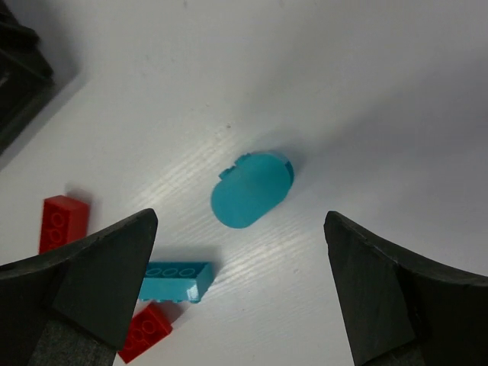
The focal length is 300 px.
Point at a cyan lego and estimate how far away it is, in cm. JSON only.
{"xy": [173, 281], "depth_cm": 24.1}
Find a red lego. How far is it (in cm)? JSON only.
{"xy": [65, 215], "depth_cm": 26.8}
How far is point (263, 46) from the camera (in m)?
0.223
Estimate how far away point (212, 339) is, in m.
0.279
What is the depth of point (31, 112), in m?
0.270
